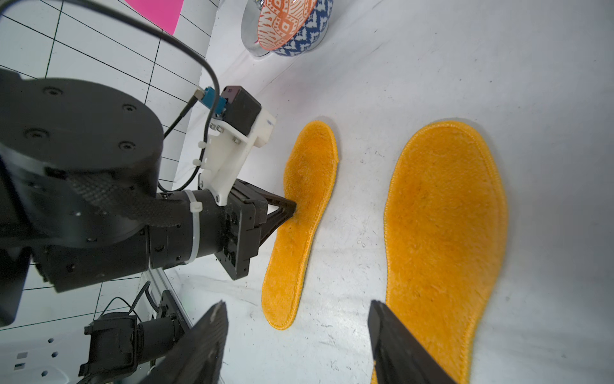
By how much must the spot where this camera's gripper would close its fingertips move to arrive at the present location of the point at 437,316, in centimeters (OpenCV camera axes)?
(10.3, 3.5, 6.4)

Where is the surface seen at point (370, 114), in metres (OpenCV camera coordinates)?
(0.076, -0.077, 0.226)

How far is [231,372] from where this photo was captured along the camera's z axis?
308mm

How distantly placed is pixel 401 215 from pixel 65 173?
0.218 metres

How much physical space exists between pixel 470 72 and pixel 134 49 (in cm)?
70.8

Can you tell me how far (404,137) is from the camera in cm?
20.0

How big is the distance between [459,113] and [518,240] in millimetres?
96

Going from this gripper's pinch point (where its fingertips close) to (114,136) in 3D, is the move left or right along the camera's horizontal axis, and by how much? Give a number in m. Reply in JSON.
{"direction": "left", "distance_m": 0.095}

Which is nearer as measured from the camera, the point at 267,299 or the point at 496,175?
the point at 496,175

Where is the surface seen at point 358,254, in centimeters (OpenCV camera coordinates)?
(5.9, 5.7, 21.1)

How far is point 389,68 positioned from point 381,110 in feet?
0.134

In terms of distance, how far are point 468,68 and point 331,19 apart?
0.635 feet

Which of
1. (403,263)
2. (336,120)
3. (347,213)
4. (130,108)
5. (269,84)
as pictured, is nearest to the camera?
(130,108)

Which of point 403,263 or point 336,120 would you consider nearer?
point 403,263

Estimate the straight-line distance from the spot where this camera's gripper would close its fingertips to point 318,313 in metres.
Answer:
0.153

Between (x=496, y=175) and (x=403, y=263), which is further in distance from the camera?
(x=403, y=263)

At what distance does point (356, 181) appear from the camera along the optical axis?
0.740 ft

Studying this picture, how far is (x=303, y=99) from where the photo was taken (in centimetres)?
29.9

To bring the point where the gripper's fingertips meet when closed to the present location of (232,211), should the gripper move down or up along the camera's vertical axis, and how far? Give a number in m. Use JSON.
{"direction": "up", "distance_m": 0.035}

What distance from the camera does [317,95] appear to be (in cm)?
28.2

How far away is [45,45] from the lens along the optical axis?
44.6 cm

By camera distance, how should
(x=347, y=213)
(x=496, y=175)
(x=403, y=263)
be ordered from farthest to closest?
(x=347, y=213)
(x=403, y=263)
(x=496, y=175)

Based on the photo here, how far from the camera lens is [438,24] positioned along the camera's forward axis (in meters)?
0.195

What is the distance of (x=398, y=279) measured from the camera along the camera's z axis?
0.592ft

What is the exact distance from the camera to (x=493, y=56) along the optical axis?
6.46 inches

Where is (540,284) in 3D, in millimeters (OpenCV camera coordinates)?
(149, 53, 132)
